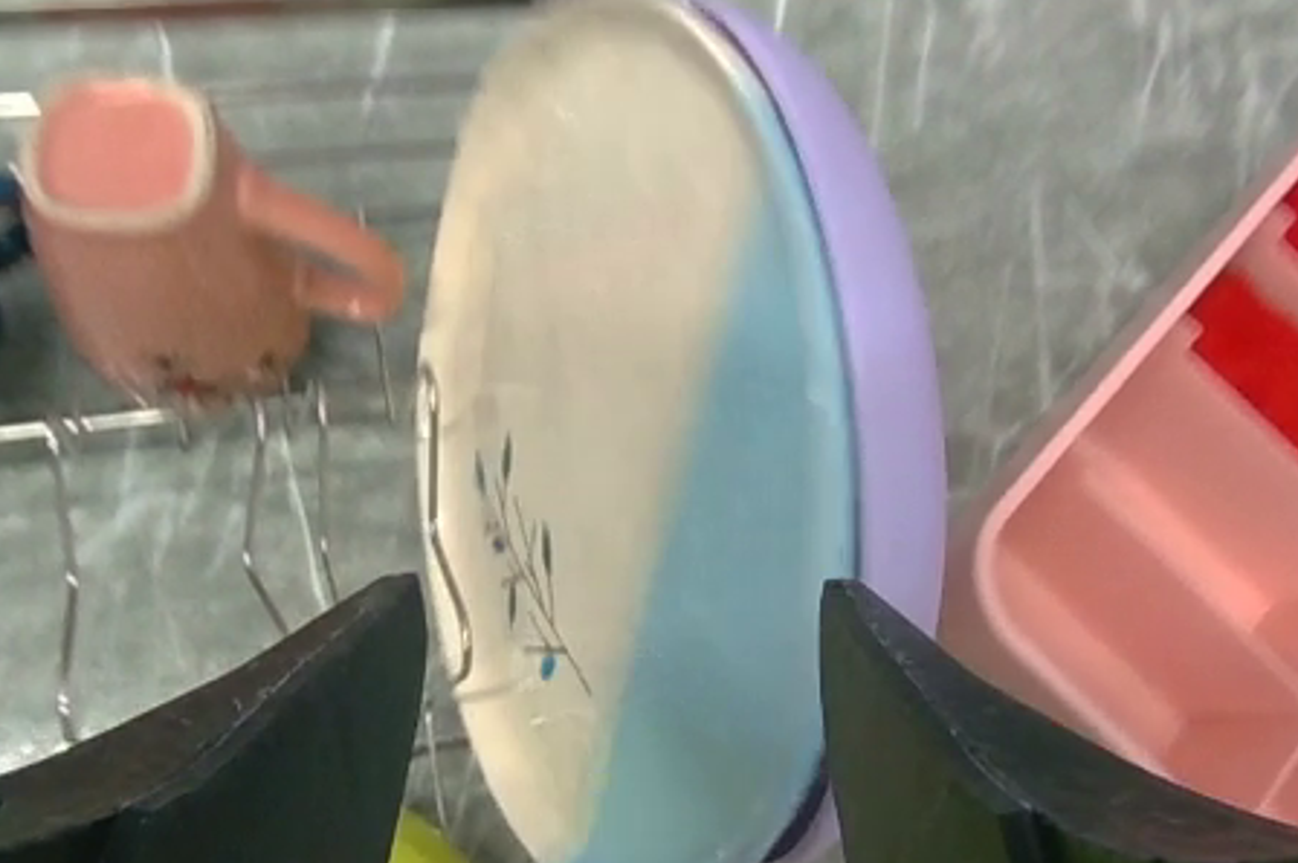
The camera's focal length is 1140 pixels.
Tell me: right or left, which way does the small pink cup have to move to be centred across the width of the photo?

right

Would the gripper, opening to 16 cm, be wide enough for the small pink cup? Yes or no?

yes

